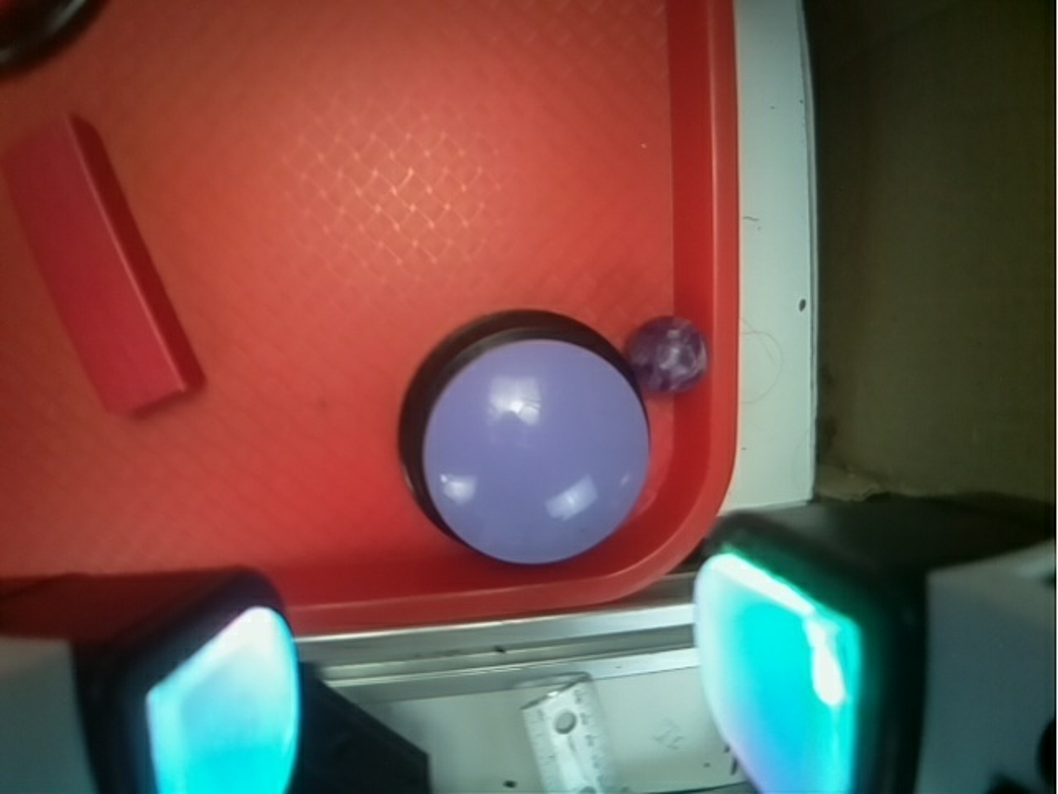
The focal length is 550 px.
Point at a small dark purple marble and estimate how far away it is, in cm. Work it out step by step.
Location: (668, 353)
Endpoints: (651, 319), (686, 389)
Apparent size = sqrt((686 - 651)**2 + (389 - 319)**2) = 78 px
Physical size ~ 2.5 cm
Distance = focal length * physical size / apparent size = 550 * 2.5 / 78 = 17.6 cm
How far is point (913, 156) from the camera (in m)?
0.169
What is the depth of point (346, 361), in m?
0.185
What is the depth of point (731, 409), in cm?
18.5
